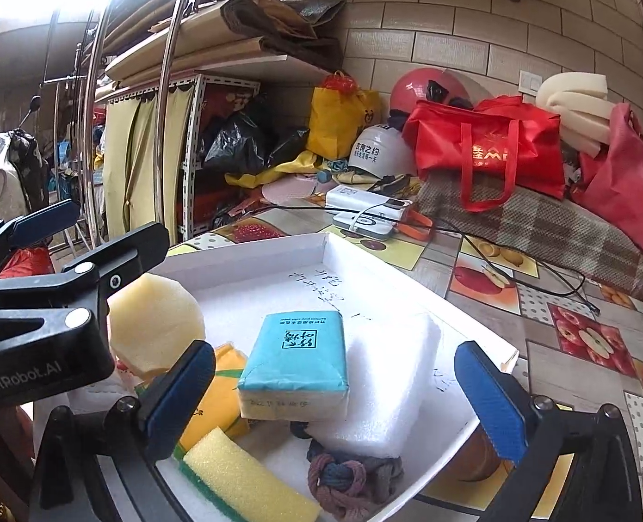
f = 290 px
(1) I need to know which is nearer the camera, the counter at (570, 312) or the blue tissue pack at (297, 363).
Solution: The blue tissue pack.
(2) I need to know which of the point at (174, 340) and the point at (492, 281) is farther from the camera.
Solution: The point at (492, 281).
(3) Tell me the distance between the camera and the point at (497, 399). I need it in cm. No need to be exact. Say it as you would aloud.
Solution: Seven centimetres.
